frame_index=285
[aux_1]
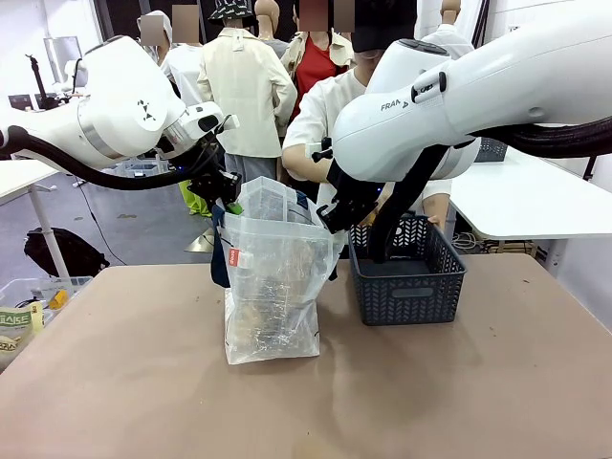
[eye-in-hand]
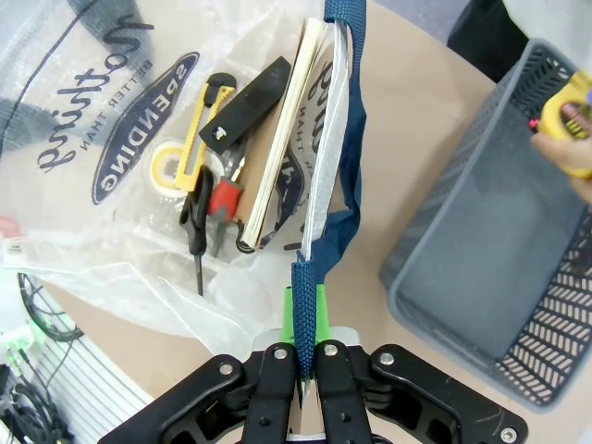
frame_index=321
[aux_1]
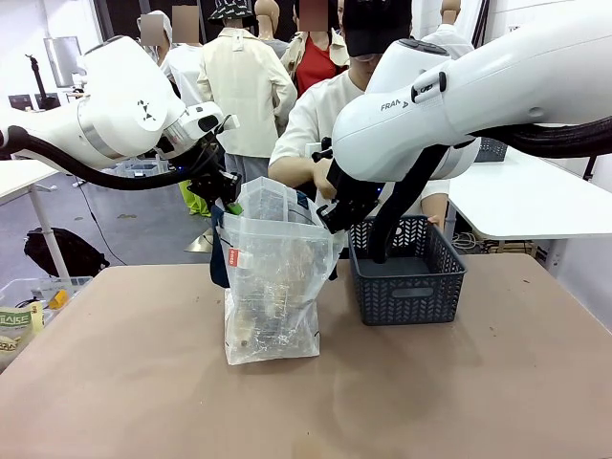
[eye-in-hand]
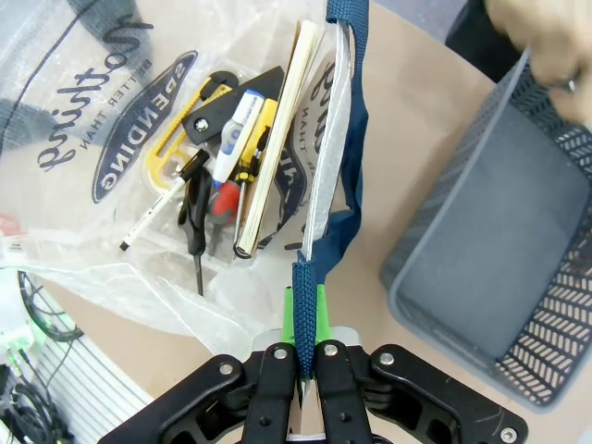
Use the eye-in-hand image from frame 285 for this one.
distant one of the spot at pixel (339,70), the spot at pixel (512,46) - the spot at pixel (512,46)
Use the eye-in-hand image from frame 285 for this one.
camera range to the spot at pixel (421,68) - 33.1 centimetres
